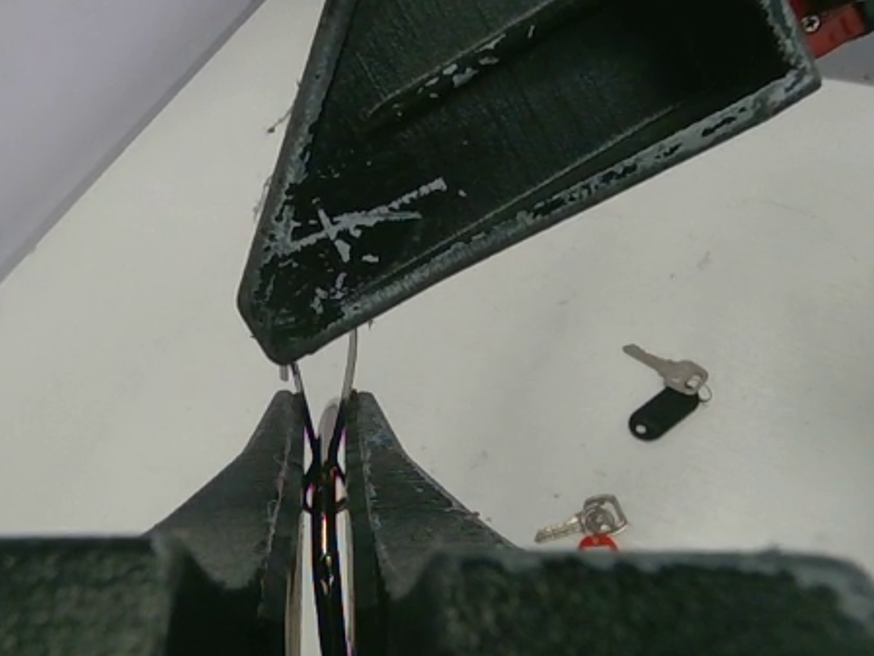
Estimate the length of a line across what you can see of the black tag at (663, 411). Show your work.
Physical span: about 4.0 cm
Edges: (635, 434), (686, 394)
Apparent span = sqrt((686 - 635)^2 + (434 - 394)^2) = 65 px
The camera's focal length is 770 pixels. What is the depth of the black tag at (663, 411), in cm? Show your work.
Distance from the camera = focal length * physical span / apparent span = 770 * 4.0 / 65 = 47.4 cm
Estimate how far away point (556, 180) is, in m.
0.110
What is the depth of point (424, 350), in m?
0.541
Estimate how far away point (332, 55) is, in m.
0.107
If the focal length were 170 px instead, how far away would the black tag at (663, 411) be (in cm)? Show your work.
Distance from the camera = focal length * physical span / apparent span = 170 * 4.0 / 65 = 10.5 cm
